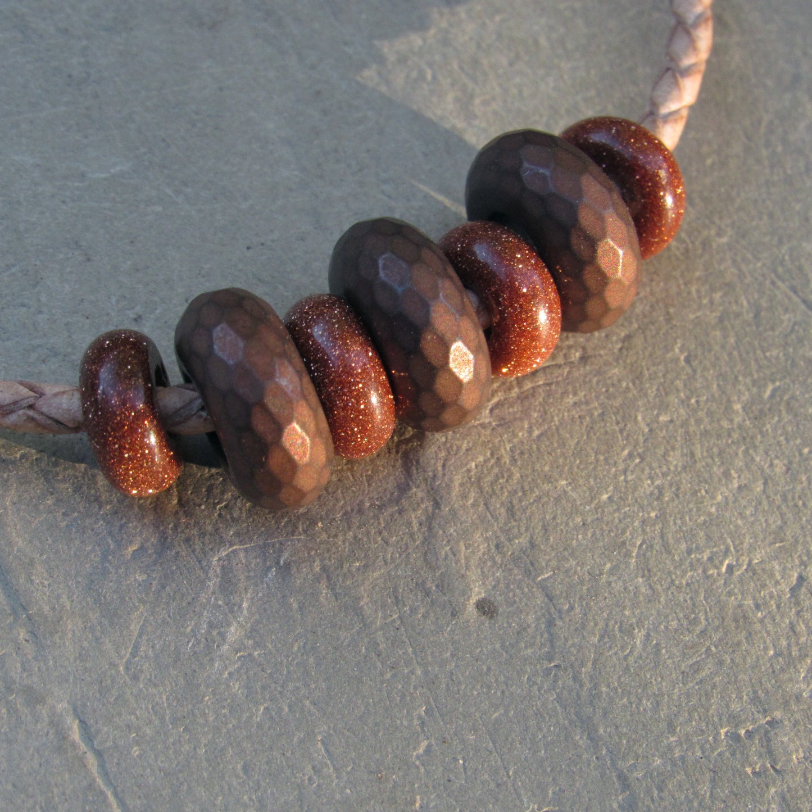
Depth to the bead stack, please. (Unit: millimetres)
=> 106 millimetres
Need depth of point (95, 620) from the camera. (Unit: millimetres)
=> 108 millimetres
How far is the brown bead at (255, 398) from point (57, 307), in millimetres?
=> 30 millimetres
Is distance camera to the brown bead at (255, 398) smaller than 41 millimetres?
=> no
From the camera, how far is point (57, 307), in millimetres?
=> 120 millimetres
